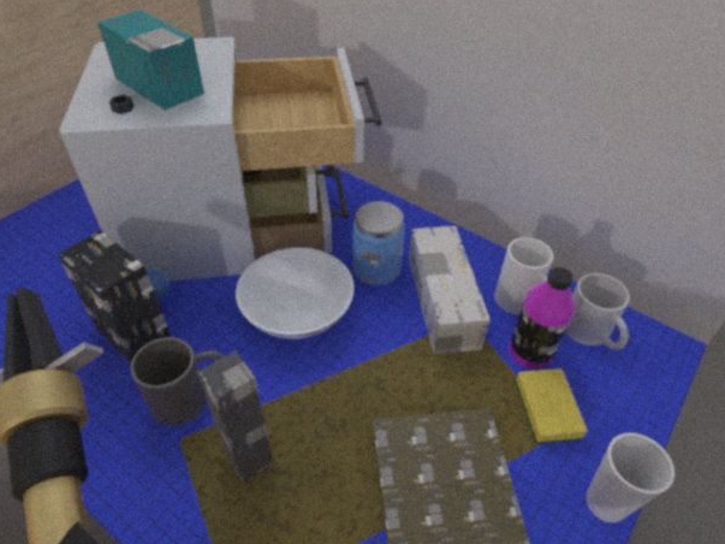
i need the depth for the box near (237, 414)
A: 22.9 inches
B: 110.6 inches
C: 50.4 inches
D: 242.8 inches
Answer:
A: 22.9 inches
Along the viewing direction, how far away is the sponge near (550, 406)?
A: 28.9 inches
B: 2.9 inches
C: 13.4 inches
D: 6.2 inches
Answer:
A: 28.9 inches
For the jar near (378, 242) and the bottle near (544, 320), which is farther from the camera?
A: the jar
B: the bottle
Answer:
A: the jar
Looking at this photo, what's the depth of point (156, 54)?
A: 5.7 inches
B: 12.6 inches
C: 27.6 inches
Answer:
C: 27.6 inches
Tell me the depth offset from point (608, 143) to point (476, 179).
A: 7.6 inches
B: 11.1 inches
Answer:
A: 7.6 inches
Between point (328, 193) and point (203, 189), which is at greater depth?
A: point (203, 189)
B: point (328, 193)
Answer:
B: point (328, 193)
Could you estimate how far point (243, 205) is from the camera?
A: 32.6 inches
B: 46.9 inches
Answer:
A: 32.6 inches
